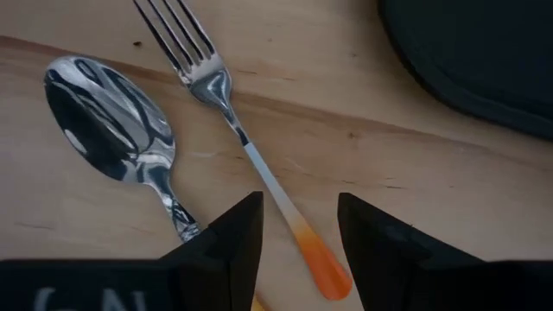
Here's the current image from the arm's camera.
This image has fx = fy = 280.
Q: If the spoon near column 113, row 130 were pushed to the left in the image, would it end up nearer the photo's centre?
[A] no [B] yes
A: A
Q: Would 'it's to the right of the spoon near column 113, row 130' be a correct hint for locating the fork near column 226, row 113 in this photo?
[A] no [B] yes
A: B
